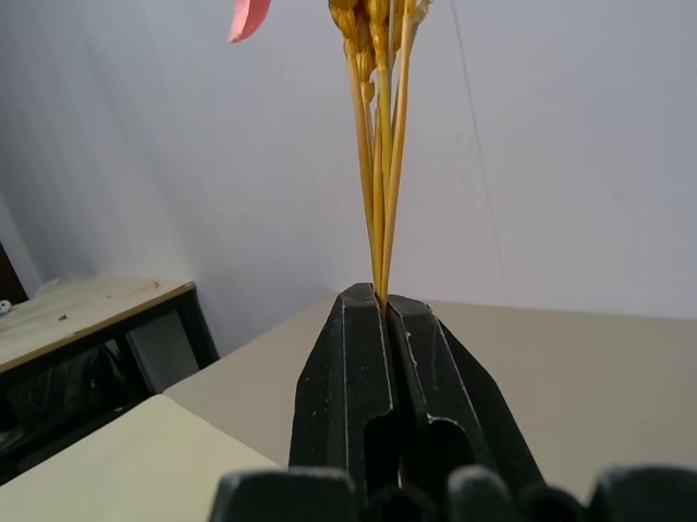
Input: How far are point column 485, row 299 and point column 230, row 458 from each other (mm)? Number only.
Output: 388
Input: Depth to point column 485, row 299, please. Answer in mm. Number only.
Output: 606
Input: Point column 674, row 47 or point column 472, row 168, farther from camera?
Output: point column 472, row 168
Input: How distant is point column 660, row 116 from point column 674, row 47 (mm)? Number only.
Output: 60
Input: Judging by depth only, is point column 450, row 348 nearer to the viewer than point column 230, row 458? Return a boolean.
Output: true
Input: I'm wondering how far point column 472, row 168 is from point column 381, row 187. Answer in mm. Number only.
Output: 499
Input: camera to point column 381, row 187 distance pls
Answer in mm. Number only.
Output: 87
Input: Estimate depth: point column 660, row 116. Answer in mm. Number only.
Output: 406
